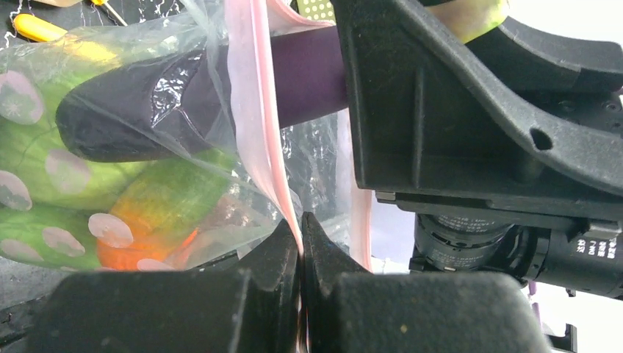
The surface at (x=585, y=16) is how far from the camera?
613 millimeters or so.
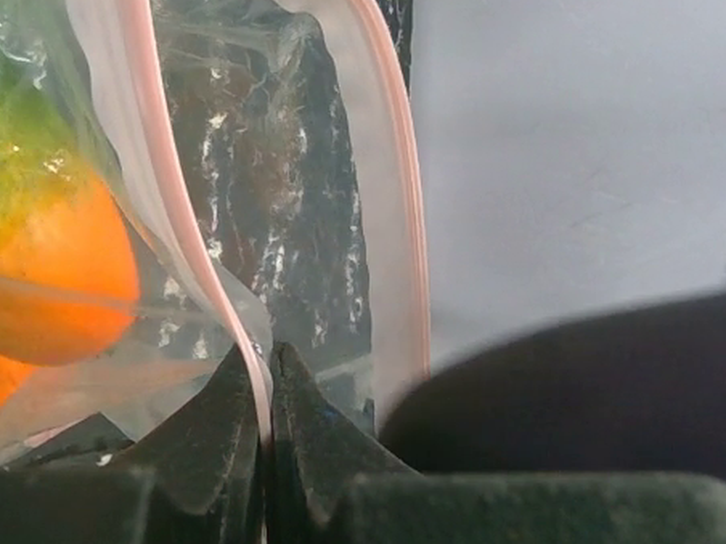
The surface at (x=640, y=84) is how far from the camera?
746 millimeters or so.
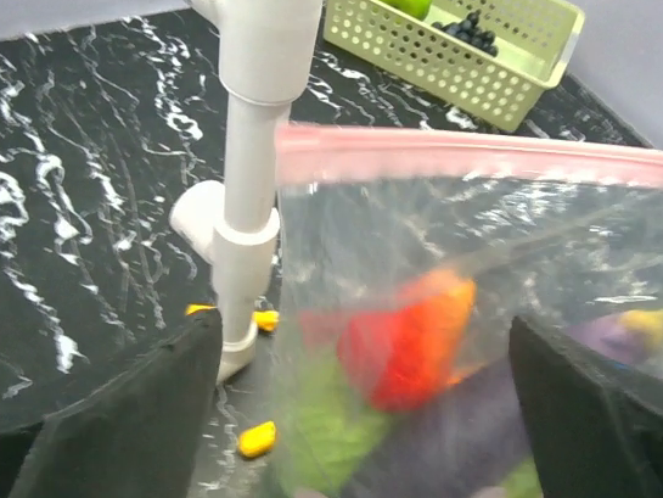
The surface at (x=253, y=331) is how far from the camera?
374 millimeters or so.
